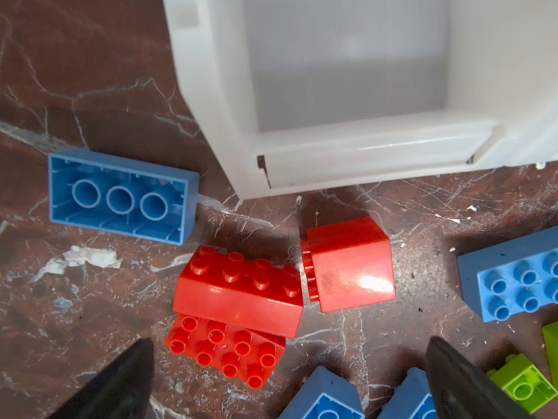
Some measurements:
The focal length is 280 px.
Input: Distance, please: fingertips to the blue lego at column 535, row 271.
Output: 14.3 centimetres
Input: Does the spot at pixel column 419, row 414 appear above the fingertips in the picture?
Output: no
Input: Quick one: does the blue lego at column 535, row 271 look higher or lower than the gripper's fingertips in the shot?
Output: higher
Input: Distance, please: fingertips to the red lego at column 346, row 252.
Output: 5.6 centimetres
